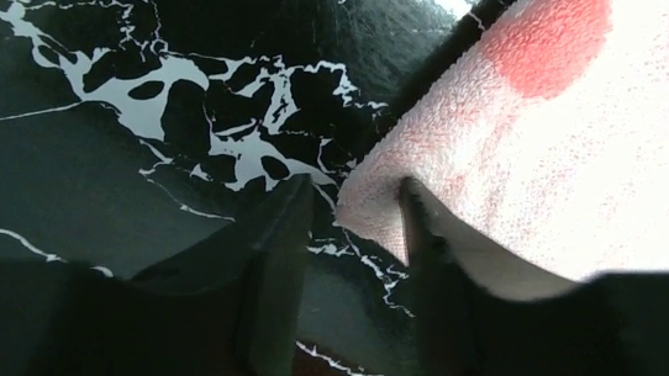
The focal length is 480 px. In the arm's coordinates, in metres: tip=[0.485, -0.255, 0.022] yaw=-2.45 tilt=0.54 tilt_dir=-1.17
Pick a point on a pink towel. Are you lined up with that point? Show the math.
Pink towel: at (585, 136)
Spot straight below the gripper: (354, 186)
Gap right in the image ≈ 0.073 m
Gap up in the image ≈ 0.015 m
Image right, in the arm's axes = (cos(yaw), sin(yaw)) = (cos(-2.45), sin(-2.45)) = (-0.770, -0.638)
Image up, in the arm's axes = (-sin(yaw), cos(yaw)) = (0.638, -0.770)
Move = gap right * image right + gap up * image up = 0.073 * (-0.770, -0.638) + 0.015 * (0.638, -0.770) = (-0.047, -0.058) m
Goal = tip + move = (0.485, -0.255) + (-0.047, -0.058) = (0.438, -0.313) m
Distance to move = sqrt((-0.047)^2 + (-0.058)^2) = 0.075 m
Lined up (within 0.02 m)? 0.075 >= 0.02, so no
